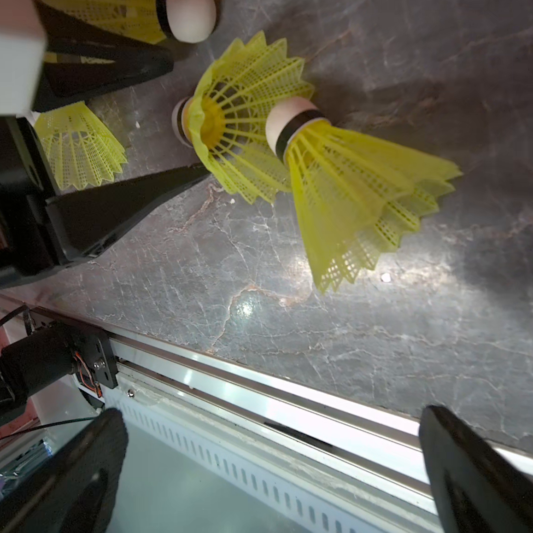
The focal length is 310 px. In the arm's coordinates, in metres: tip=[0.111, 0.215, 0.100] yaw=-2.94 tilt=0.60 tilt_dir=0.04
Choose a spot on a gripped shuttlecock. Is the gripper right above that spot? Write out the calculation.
Gripped shuttlecock: at (251, 79)
Going straight down, the gripper lands at: (369, 297)
Error right in the picture ≈ -0.060 m
Error up in the picture ≈ 0.099 m
Picture right, in the arm's axes = (cos(yaw), sin(yaw)) = (cos(-2.94), sin(-2.94)) = (-0.980, -0.200)
Picture up, in the arm's axes = (-sin(yaw), cos(yaw)) = (0.200, -0.980)
Move = error right × picture right + error up × picture up = -0.060 × (-0.980, -0.200) + 0.099 × (0.200, -0.980) = (0.079, -0.085) m
Goal = tip + move = (0.111, 0.215) + (0.079, -0.085) = (0.190, 0.130) m
Distance to move = √(0.079² + (-0.085)²) = 0.116 m
Lined up (within 0.02 m)? 0.116 ≥ 0.02, so no
